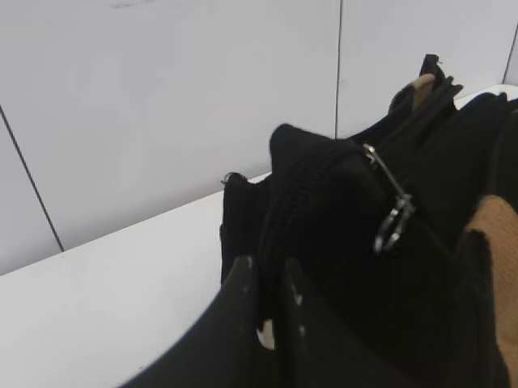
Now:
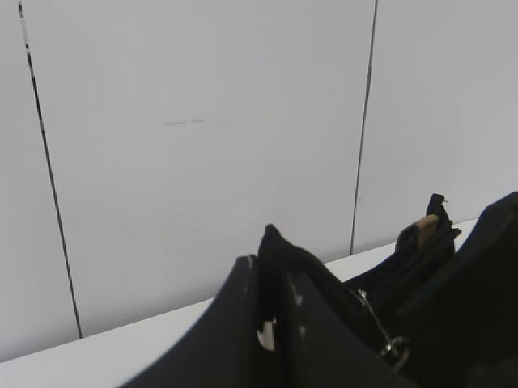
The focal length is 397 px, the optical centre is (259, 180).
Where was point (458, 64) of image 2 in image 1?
out of view
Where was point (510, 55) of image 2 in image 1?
out of view
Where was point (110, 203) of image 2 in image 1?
[63, 109]
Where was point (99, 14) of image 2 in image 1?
out of view
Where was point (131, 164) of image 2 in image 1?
[78, 61]
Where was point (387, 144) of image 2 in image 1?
[370, 19]
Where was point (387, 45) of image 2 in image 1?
out of view
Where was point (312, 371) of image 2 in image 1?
on the gripper
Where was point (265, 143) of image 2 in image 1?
[233, 26]
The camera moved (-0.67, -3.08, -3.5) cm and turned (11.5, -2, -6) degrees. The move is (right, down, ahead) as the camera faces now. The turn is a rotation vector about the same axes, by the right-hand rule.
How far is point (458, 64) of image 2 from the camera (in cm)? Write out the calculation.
Match in image 1: out of view, so can't triangulate
Depth by eye ≈ 56.3 cm
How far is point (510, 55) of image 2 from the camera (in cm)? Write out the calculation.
Match in image 1: out of view, so can't triangulate
Depth by eye ≈ 60.7 cm
